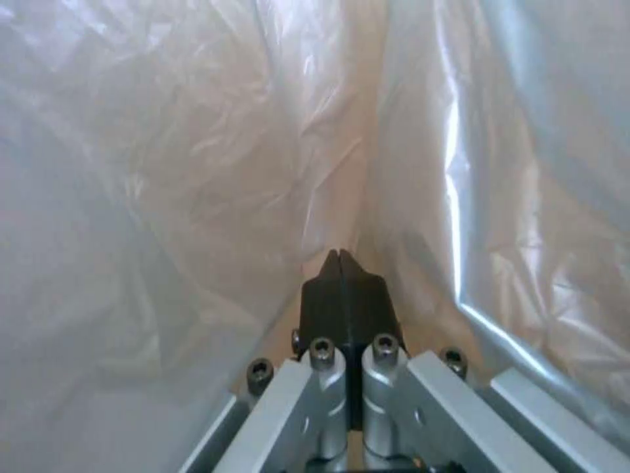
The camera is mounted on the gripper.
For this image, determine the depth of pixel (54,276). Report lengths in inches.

I'd say 7 in.

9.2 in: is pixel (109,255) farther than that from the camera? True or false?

false

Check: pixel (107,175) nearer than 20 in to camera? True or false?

true

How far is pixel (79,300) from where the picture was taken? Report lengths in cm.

About 17 cm from the camera.

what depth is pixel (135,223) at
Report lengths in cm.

It's roughly 18 cm from the lens.

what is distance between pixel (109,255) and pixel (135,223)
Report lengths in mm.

Approximately 20 mm.

